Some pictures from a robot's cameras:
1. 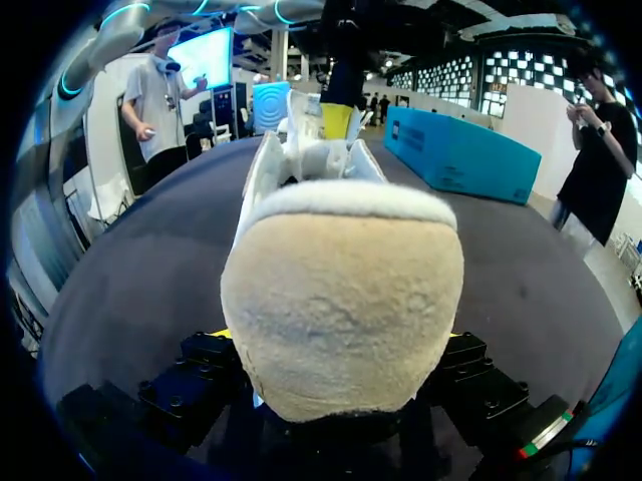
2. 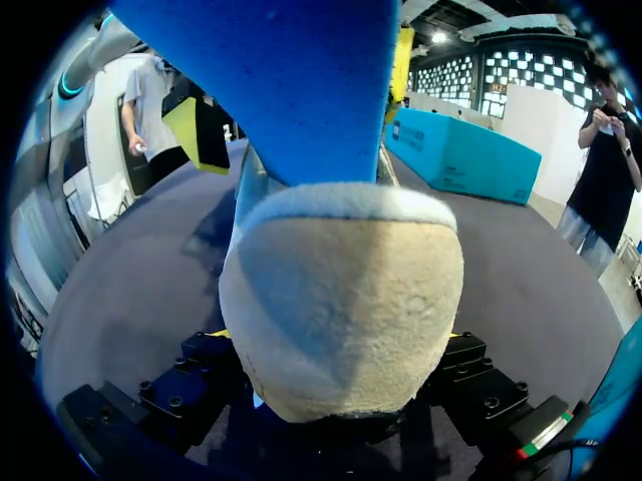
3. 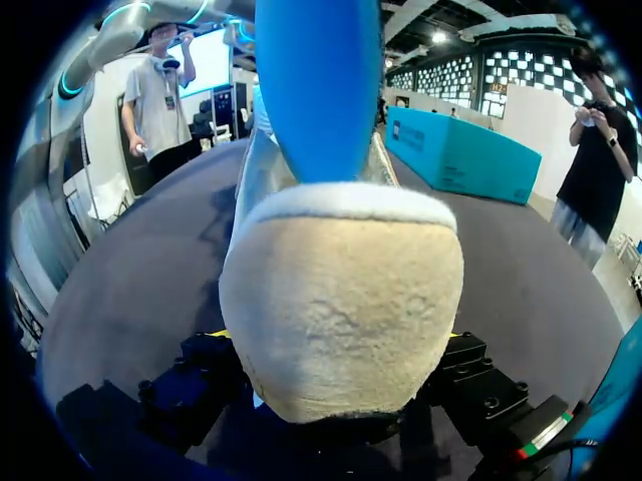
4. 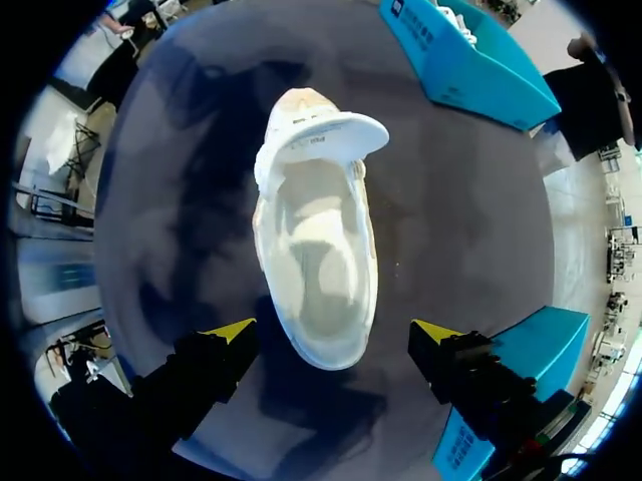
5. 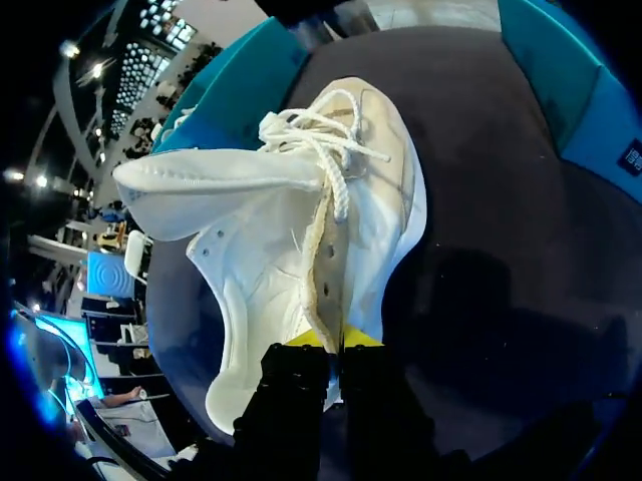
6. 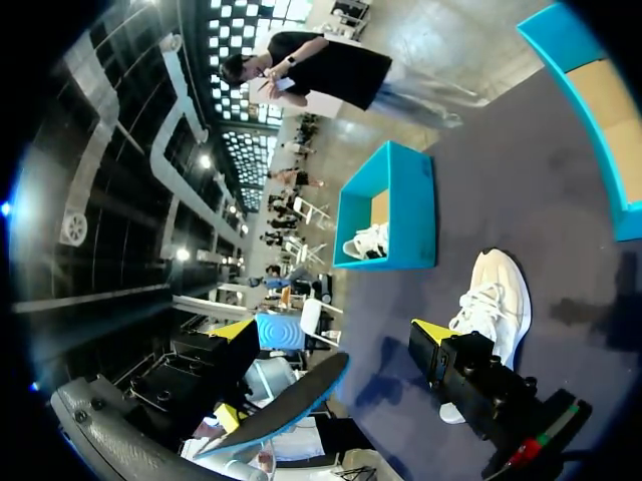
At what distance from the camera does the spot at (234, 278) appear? 6685 mm
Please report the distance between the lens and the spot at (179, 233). 5230 mm
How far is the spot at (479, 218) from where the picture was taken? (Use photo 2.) 273 mm
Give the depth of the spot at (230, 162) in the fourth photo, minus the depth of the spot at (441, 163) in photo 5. 55 mm
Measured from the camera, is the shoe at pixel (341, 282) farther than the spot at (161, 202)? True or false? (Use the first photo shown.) false
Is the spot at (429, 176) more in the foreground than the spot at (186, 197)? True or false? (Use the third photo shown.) false
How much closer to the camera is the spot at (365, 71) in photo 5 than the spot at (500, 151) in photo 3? 38 mm
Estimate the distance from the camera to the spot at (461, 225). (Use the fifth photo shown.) 161 mm
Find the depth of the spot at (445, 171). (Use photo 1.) 318 mm
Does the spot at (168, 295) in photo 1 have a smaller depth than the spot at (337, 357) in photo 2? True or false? false
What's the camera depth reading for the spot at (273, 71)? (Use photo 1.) 3763 mm
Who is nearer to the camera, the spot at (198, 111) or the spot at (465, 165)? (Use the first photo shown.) the spot at (465, 165)
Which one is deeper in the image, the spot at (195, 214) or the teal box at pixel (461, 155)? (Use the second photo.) the teal box at pixel (461, 155)
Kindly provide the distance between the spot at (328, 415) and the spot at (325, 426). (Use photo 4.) 29 mm
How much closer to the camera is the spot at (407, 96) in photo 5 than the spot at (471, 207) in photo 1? 95 mm
